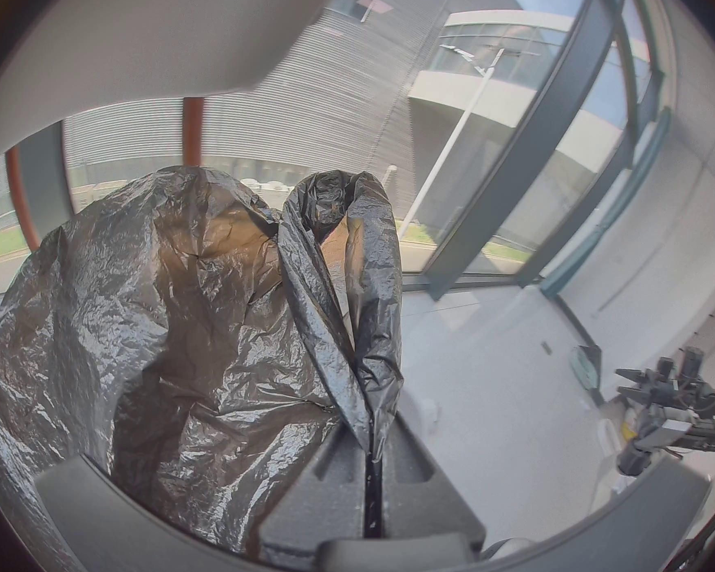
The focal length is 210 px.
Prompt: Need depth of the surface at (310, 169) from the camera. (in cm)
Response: 57.1

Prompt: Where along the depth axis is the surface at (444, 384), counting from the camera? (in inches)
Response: 29.2

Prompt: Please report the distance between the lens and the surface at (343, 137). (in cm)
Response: 52.8

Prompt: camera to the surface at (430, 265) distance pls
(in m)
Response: 1.099

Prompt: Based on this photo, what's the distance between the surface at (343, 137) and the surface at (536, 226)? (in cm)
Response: 165.1

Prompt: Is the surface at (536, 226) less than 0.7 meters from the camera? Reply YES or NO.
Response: NO

